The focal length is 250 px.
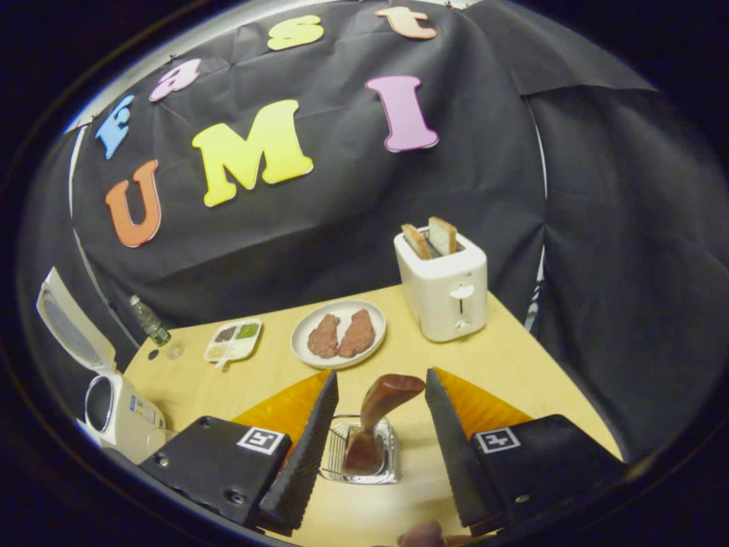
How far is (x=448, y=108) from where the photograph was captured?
0.57 metres

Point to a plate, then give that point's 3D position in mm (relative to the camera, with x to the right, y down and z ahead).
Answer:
(339, 335), at (-53, 144, 491)

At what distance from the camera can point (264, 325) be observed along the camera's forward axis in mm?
590

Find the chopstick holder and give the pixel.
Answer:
[361,450]

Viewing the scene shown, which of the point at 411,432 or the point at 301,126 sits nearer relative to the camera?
the point at 411,432

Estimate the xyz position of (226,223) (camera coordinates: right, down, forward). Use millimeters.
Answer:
(-426, -174, 657)

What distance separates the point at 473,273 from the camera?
33.9cm

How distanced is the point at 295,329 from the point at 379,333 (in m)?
0.19

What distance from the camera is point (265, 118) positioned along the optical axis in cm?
55.1

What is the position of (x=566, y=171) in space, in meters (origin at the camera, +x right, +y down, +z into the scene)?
(0.647, -0.387, 0.523)

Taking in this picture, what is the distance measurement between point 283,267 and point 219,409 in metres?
0.51

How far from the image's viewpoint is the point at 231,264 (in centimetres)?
70.3

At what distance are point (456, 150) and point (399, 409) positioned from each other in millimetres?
762

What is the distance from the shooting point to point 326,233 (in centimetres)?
71.1

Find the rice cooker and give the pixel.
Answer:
(109, 399)

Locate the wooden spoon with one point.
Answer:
(379, 414)

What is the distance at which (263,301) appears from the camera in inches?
30.49

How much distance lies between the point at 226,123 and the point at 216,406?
2.799 ft

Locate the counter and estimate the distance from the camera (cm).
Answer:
(534, 372), 27.4 cm

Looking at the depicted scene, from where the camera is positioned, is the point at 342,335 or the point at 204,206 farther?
the point at 204,206

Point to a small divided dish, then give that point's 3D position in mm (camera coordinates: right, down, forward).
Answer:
[232, 340], at (-332, 187, 530)

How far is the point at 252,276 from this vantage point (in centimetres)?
73.2
